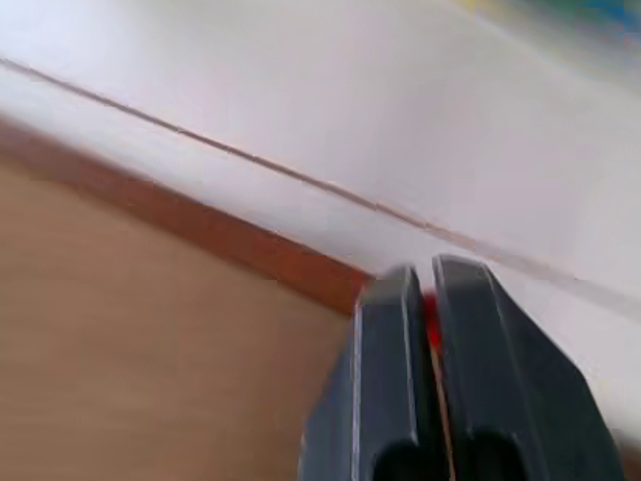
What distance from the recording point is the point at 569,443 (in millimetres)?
60

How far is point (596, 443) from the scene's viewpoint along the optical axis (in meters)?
0.060

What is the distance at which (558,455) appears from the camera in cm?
5.9

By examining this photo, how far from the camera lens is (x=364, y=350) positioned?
0.075 meters

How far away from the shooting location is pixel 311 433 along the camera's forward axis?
0.227 ft

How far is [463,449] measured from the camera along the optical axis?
0.209 feet

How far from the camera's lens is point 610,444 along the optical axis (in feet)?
0.197

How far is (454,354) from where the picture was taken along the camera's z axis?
2.78 inches
